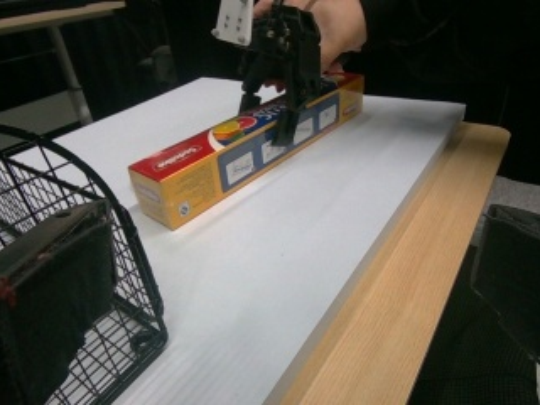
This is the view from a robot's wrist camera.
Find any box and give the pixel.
column 240, row 156

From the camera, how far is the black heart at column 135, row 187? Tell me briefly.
I can't spot any black heart.

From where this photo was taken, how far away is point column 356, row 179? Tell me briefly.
Along the camera's viewing axis, point column 356, row 179 is 0.381 metres out.

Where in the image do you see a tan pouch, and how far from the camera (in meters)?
There isn't a tan pouch in this view.

